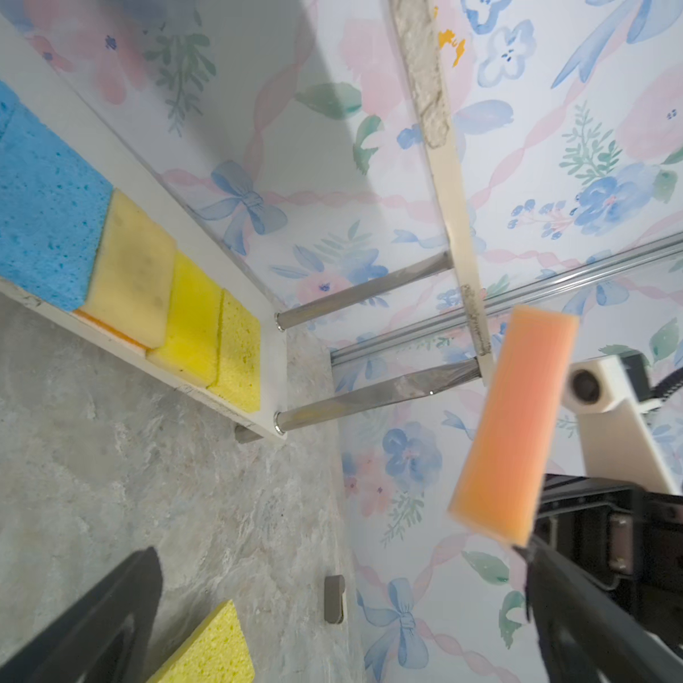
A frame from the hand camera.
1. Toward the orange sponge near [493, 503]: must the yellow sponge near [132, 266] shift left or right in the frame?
Right
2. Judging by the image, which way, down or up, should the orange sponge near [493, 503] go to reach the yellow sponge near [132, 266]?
Up
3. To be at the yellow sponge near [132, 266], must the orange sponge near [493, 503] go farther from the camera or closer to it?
Farther
